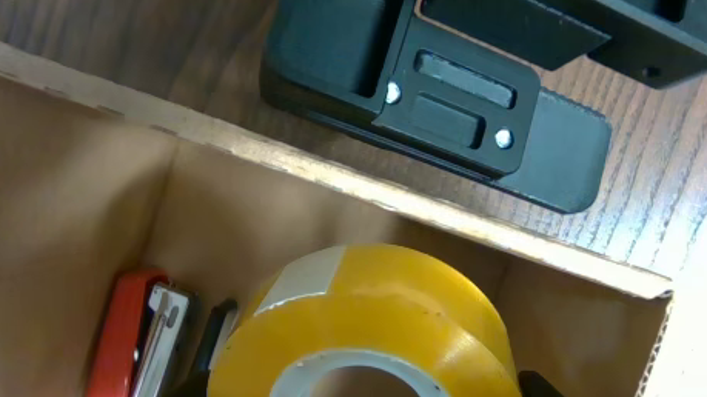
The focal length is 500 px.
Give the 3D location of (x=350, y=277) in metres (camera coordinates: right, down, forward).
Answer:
(0.000, 0.013, 0.080)

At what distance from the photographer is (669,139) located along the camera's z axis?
0.591 ft

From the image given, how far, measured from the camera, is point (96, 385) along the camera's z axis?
0.167 m

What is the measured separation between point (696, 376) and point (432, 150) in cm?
16.2

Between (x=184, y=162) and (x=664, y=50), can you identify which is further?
(x=184, y=162)

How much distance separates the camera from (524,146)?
0.293 feet

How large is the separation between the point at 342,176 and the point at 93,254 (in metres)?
0.108

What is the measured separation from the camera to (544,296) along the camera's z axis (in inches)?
5.60

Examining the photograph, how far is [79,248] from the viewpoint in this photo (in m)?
0.148

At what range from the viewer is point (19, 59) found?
3.50 inches

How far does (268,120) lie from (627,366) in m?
0.141

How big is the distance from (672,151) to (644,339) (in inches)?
4.55

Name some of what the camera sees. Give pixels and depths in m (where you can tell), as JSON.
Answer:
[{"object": "yellow tape roll", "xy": [367, 368]}, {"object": "box floor", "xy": [36, 237], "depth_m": 0.128}, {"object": "red stapler", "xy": [123, 357], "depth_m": 0.166}]

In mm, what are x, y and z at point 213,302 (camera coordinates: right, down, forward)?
(-52, 39, 185)

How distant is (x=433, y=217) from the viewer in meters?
0.089

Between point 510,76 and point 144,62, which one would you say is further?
point 144,62

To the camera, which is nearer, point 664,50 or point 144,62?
point 664,50

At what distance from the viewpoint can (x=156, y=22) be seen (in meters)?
0.192
